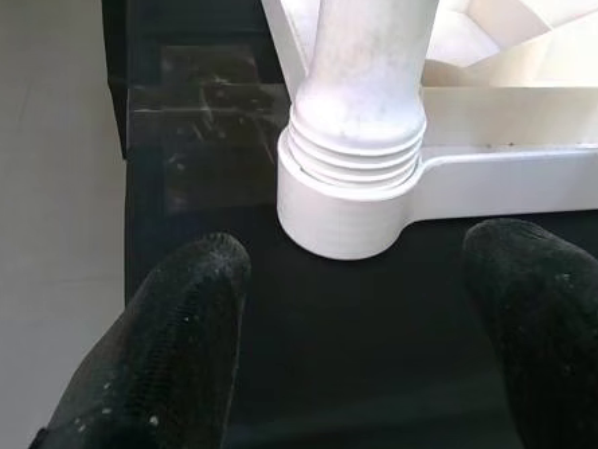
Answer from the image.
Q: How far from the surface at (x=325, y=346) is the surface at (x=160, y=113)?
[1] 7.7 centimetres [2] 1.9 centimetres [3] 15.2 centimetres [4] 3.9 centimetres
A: [3] 15.2 centimetres
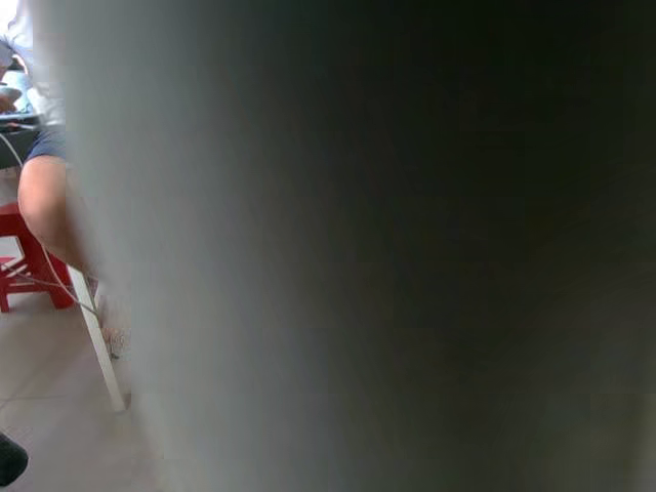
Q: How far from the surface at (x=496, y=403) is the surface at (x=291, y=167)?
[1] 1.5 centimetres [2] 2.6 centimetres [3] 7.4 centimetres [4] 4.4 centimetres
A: [4] 4.4 centimetres
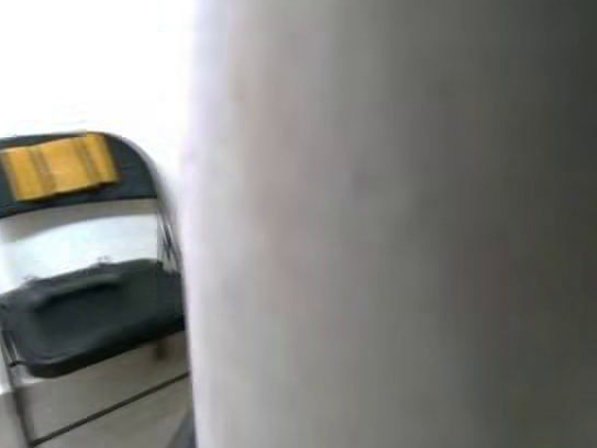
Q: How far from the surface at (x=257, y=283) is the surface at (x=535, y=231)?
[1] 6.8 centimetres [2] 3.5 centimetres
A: [2] 3.5 centimetres
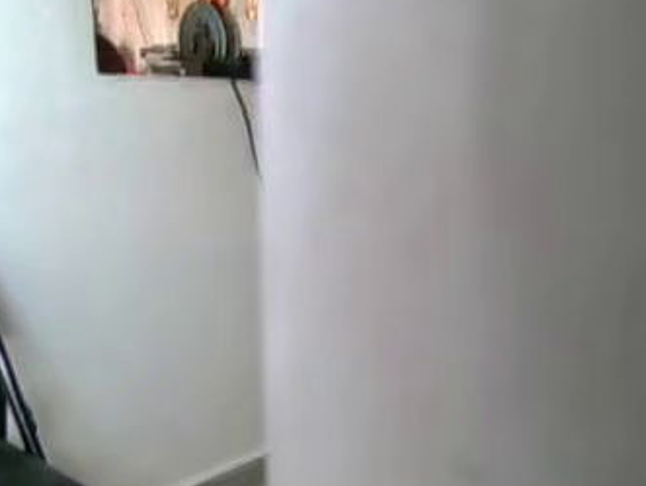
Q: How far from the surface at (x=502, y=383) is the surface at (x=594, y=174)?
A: 1.2 centimetres
